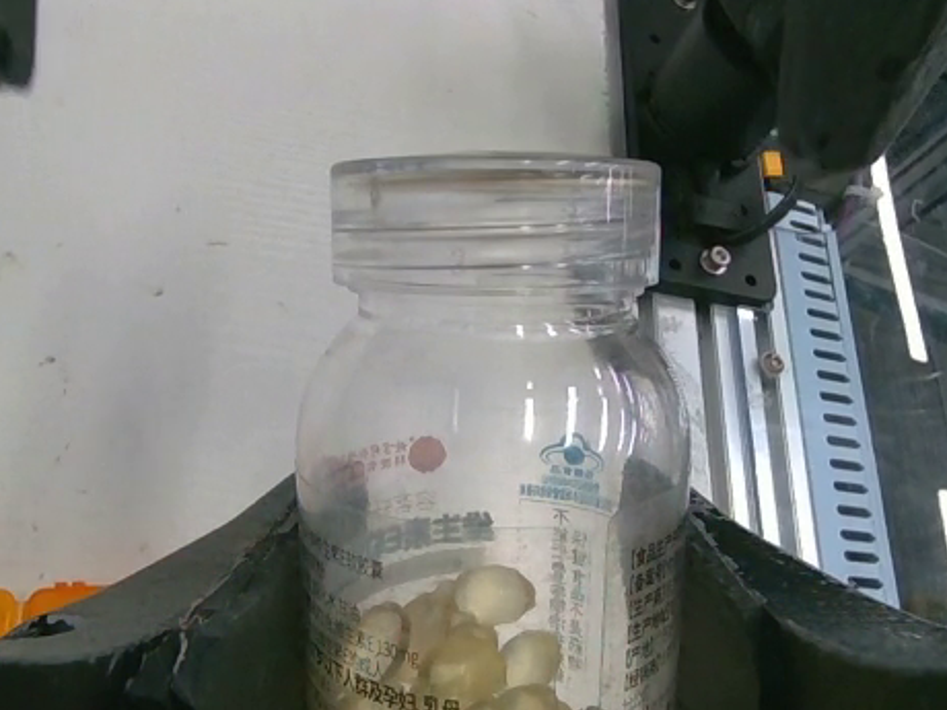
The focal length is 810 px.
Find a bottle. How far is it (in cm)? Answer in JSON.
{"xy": [495, 443], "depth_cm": 8.8}
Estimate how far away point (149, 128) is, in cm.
31.6
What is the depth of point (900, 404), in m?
0.385
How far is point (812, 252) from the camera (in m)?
0.407
